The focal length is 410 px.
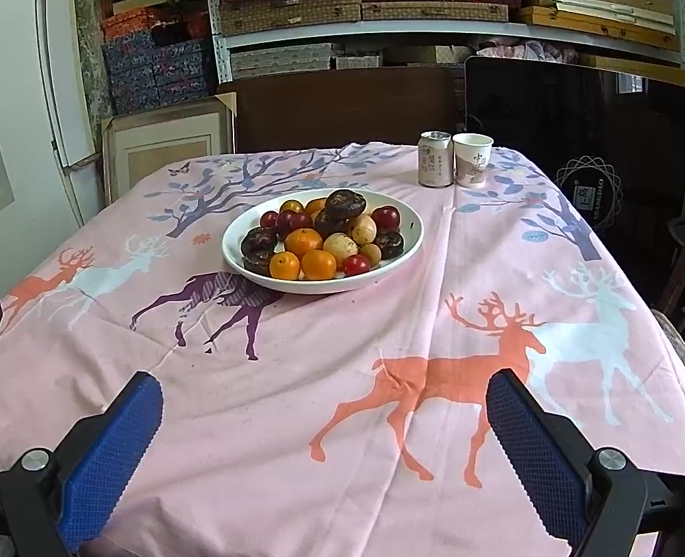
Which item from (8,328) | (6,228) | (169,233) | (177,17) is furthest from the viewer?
(177,17)

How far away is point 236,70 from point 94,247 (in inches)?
44.73

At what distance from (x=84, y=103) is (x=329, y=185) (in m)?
1.42

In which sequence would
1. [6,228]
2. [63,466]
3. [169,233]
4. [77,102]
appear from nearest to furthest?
1. [63,466]
2. [169,233]
3. [6,228]
4. [77,102]

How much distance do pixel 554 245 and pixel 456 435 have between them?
324mm

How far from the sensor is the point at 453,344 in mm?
369

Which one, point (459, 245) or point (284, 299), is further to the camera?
point (459, 245)

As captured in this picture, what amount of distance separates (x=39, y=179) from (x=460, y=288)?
63.35 inches

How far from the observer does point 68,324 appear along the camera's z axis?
409mm

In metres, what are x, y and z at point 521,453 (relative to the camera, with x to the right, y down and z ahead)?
(0.046, 0.045, 0.091)

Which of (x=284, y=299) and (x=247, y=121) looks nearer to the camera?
(x=284, y=299)

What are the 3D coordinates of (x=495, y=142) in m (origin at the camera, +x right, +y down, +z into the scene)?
(0.535, -0.465, 1.281)

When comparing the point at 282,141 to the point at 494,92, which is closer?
the point at 494,92

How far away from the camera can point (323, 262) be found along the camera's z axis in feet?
1.45

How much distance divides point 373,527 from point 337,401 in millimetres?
120

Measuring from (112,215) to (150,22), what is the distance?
1.30m

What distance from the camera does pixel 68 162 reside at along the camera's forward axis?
1.39m

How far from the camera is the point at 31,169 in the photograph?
1.20 metres

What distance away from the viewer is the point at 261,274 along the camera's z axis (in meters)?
0.47

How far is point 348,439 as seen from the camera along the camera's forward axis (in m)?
0.28

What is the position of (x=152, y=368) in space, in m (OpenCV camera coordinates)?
(-0.186, 0.090, 0.363)

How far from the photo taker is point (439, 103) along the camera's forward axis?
1.33 metres

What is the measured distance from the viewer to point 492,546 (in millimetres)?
196
